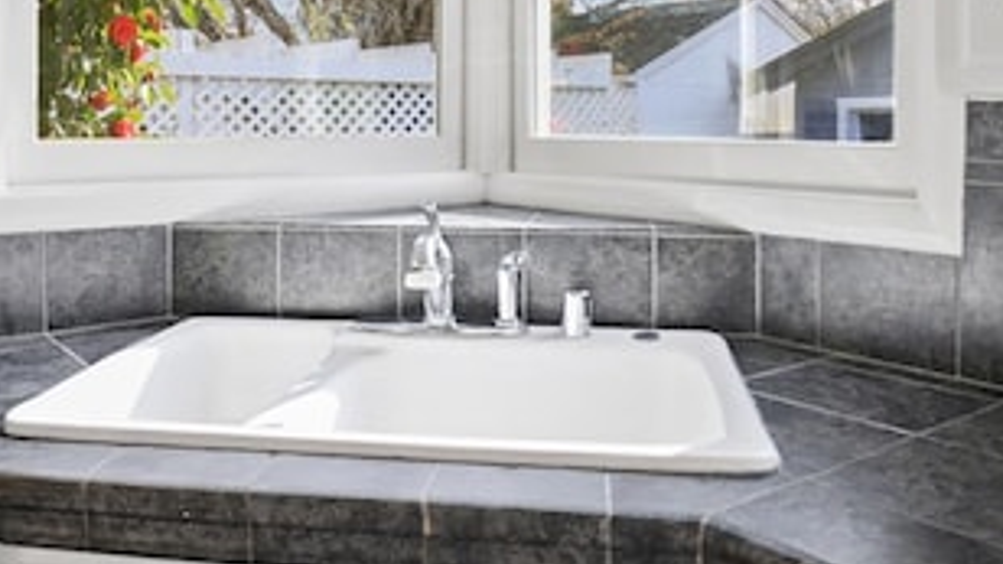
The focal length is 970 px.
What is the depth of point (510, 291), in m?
1.547
